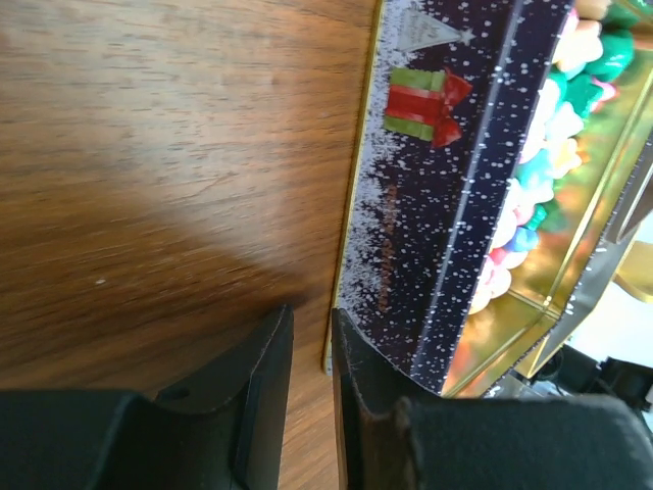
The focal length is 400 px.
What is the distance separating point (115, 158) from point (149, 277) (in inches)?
1.32

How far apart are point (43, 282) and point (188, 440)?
2.57 inches

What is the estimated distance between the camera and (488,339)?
23.4cm

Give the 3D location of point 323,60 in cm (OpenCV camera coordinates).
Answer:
(-0.3, -5.5, 11.6)

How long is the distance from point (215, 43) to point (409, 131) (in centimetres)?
5.9

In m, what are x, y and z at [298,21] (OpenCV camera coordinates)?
(-0.009, -0.060, 0.105)

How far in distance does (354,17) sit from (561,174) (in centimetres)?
17.6

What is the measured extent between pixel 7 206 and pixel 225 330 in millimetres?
73

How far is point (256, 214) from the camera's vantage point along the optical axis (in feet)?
0.404

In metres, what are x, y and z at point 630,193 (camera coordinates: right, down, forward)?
(0.174, -0.032, 0.231)

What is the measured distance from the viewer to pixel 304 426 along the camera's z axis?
0.202 meters

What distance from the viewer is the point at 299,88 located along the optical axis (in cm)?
11.4

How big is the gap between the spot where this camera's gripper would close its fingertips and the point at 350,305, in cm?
1.8

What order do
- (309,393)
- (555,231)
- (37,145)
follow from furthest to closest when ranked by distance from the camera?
(555,231), (309,393), (37,145)

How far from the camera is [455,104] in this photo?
0.353 ft

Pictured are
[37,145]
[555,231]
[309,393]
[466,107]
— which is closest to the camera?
[37,145]

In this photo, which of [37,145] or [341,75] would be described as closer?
[37,145]

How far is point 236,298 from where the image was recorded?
13.2cm

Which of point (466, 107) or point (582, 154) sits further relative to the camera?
point (582, 154)

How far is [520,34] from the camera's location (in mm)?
93

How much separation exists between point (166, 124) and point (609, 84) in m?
0.227

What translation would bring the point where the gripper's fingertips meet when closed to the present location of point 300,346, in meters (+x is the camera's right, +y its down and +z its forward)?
(-0.006, 0.017, 0.021)

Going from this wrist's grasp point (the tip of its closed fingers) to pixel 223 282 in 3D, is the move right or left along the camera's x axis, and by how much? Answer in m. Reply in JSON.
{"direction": "left", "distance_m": 0.026}

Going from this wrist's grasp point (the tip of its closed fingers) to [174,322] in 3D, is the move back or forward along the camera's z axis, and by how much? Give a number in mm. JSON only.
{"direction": "back", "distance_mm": 29}

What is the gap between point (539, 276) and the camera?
26.8 centimetres

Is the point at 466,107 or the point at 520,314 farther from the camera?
the point at 520,314

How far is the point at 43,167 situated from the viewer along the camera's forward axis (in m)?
0.080
